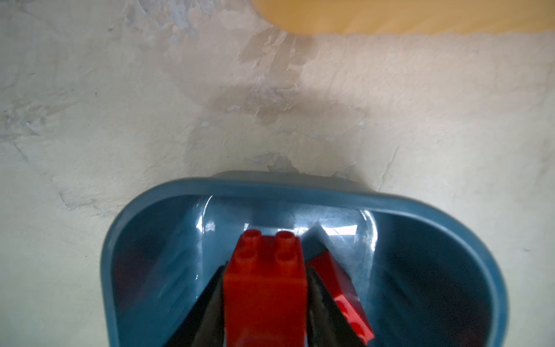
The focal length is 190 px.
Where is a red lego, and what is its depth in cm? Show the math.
Pixel: (264, 276)
Edge pixels: (223, 288), (307, 288)
Span in pixels = 307 − 223 = 84 px
True span ≈ 3.2 cm
Distance = focal length × true span / span in pixels = 190 × 3.2 / 84 = 7.2 cm
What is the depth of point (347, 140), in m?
0.13
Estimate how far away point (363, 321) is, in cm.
10.6
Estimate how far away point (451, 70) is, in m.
0.12
